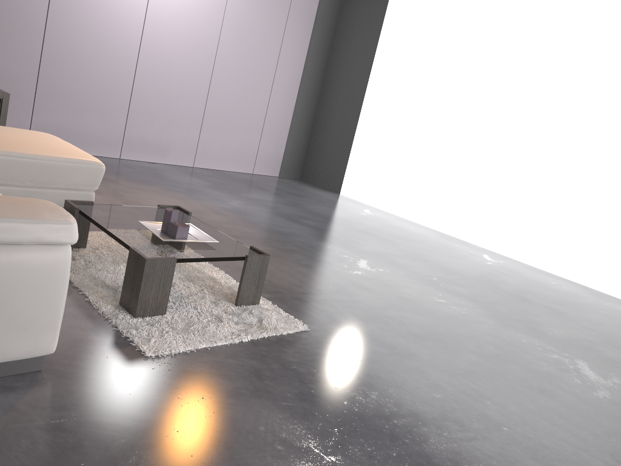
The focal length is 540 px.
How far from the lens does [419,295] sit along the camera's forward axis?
12.2 ft

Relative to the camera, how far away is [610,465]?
2.06 m

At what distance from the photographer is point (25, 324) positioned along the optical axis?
1.66m

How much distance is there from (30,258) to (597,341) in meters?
3.54

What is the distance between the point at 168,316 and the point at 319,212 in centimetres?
363

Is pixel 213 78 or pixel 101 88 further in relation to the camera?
pixel 213 78

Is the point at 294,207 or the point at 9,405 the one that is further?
the point at 294,207

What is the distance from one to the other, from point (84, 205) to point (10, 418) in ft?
4.99

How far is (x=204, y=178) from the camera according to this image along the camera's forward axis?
6.29 metres

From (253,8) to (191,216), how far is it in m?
4.52

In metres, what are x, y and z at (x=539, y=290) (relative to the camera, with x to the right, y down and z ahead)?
(2.02, 0.74, 4.73)

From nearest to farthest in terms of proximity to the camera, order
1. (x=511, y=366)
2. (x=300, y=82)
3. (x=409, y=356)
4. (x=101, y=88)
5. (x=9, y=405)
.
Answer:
(x=9, y=405) → (x=409, y=356) → (x=511, y=366) → (x=101, y=88) → (x=300, y=82)

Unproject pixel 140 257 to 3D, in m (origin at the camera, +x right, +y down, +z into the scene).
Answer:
(-0.72, 0.22, 2.28)

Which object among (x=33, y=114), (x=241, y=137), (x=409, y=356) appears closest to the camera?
(x=409, y=356)

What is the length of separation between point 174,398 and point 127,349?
0.35m

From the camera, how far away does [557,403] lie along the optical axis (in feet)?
8.23

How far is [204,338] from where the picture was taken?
7.40 feet

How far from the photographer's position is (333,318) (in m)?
2.88

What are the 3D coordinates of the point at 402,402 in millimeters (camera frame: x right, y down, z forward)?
(372, 788, 2159)

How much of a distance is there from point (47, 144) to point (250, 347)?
2.24 metres

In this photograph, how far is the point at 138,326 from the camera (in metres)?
2.24

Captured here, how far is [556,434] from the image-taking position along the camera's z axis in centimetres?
220

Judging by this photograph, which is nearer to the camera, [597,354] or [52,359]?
[52,359]
